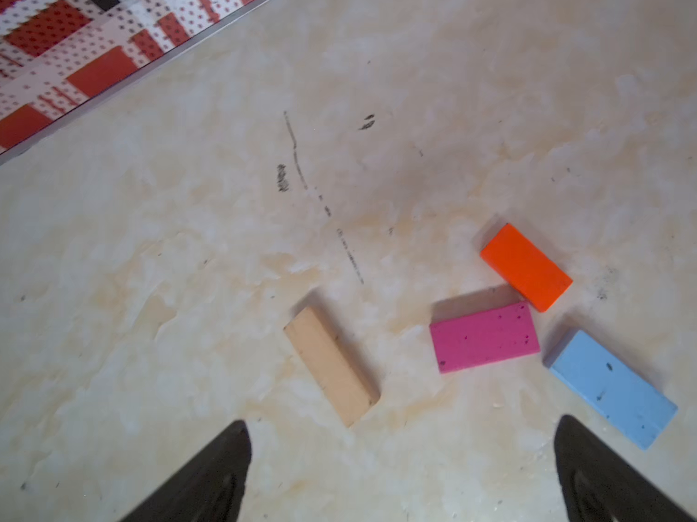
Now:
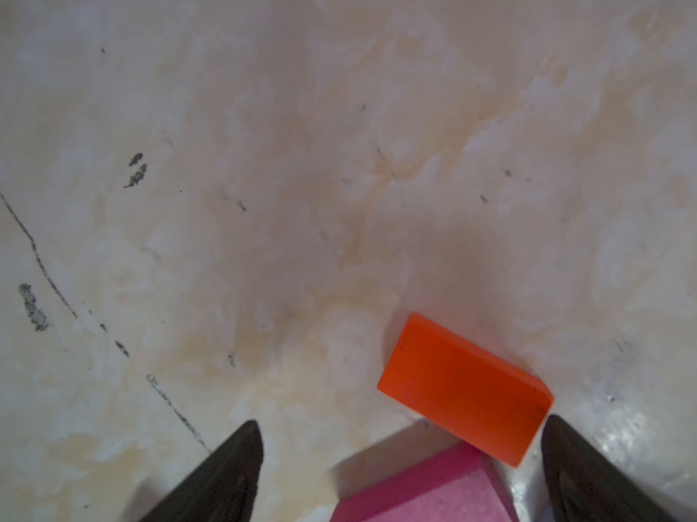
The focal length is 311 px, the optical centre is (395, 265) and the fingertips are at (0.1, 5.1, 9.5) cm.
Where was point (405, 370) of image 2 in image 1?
[497, 248]
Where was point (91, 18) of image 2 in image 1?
[368, 45]
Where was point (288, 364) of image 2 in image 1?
[423, 240]
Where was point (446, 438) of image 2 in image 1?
[505, 298]
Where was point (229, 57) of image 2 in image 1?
[436, 81]
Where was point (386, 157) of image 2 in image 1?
[506, 147]
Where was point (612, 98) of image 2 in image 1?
[628, 147]
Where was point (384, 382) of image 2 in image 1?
[483, 252]
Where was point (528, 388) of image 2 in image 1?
[561, 272]
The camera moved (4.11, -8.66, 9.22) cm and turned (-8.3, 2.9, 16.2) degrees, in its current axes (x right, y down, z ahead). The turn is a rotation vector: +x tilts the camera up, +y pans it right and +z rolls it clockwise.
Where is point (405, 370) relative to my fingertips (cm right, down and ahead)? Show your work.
In image 1: (497, 248)
Lens distortion: small
Without the rotation = (497, 248) rotated by (8.3, -2.9, -16.2) degrees = (467, 177)
Parallax in y = 177 − 370 = -193 px
Pixels from centre = 177 − 265 = -88 px
Depth = (focal length × move down − pixels from centre × move ahead) ÷ parallax = (311 × (-8.66) − (-88) × 9.22) ÷ (-193) = (-2693.26 − (-811.36)) ÷ (-193) = -1881.9 ÷ (-193) = 9.8 cm
Right of the camera ≈ 0.3 cm
Down from the camera ≈ 3.1 cm
From the fingertips = (right, down, depth) − fingertips = (0.3, 3.1, 9.8) − (0.1, 5.1, 9.5) = (0.2, -2.0, 0.3) cm
Between the fingers? maybe
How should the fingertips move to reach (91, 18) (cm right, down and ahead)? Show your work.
In image 1: (368, 45)
Lens distortion: small
Without the rotation = (368, 45) rotated by (8.3, -2.9, -16.2) degrees = (272, -12)
Parallax in x = 272 − 91 = 181 px
Pixels from centre = 272 − 395 = -123 px
Depth = (focal length × move right − pixels from centre × move ahead) ÷ parallax = (311 × 4.11 − (-123) × 9.22) ÷ 181 = (1278.21 − (-1134.06)) ÷ 181 = 2412.27 ÷ 181 = 13.3 cm
Right of the camera ≈ -13.1 cm
Down from the camera ≈ -9.9 cm
From the fingertips = (right, down, depth) − fingertips = (-13.1, -9.9, 13.3) − (0.1, 5.1, 9.5) = (-13.2, -15.0, 3.8) cm
Between the fingers? no
